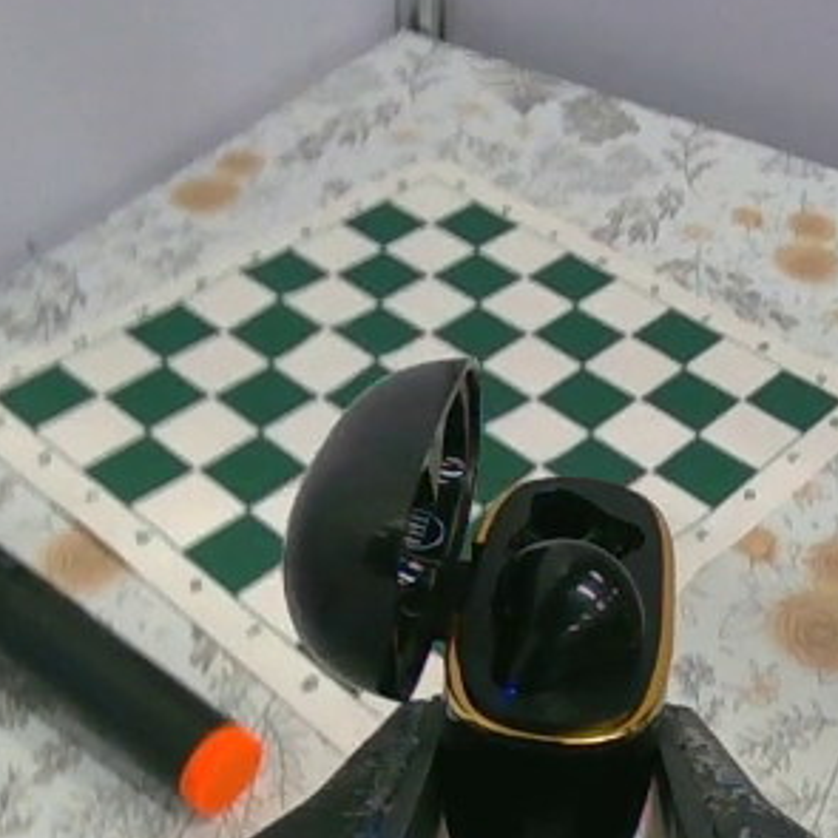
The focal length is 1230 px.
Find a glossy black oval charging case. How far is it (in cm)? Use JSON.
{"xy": [535, 603], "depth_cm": 11.9}
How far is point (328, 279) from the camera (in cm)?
66.8
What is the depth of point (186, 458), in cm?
56.7
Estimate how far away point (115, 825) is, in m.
0.437
